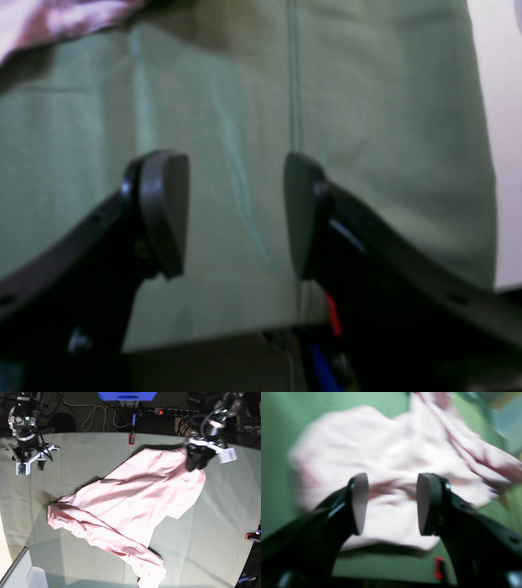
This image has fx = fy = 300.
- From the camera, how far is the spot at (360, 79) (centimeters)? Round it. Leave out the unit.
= 26
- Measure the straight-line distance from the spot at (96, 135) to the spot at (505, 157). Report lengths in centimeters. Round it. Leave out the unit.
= 37
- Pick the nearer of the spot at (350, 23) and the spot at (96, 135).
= spot at (96, 135)
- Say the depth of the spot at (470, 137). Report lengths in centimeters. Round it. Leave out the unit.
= 28
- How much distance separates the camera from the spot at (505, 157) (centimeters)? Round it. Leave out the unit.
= 30
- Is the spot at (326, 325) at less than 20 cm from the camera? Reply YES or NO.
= NO
